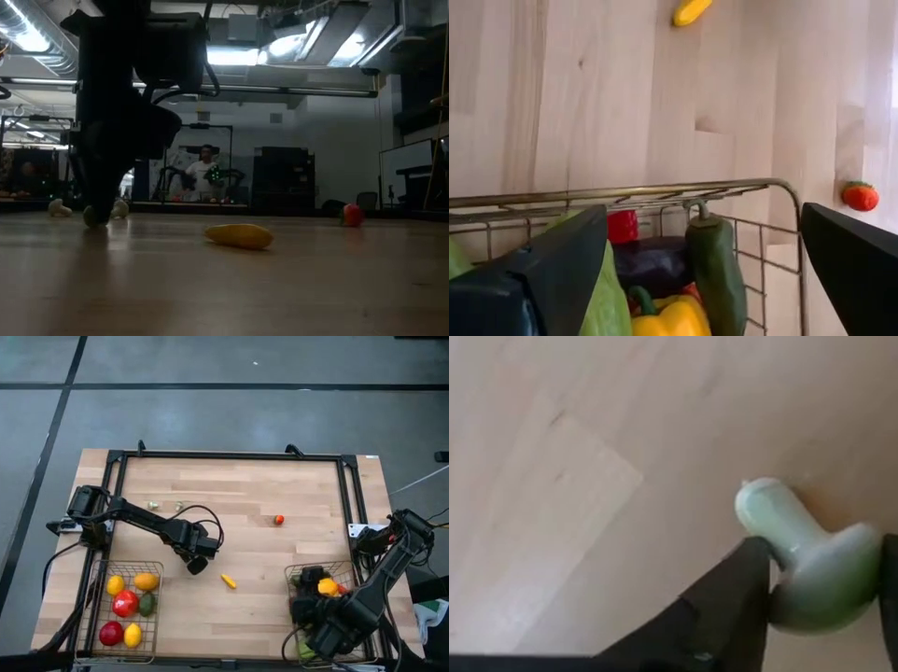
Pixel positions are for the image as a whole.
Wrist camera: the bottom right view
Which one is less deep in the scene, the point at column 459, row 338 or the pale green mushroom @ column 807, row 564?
pale green mushroom @ column 807, row 564

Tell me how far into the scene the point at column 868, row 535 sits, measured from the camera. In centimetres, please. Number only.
9.7

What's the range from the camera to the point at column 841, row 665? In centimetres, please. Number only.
12.5

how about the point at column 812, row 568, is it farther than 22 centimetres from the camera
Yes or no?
no

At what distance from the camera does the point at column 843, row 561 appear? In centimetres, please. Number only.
9.5

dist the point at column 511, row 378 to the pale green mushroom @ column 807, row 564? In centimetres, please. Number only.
8.7

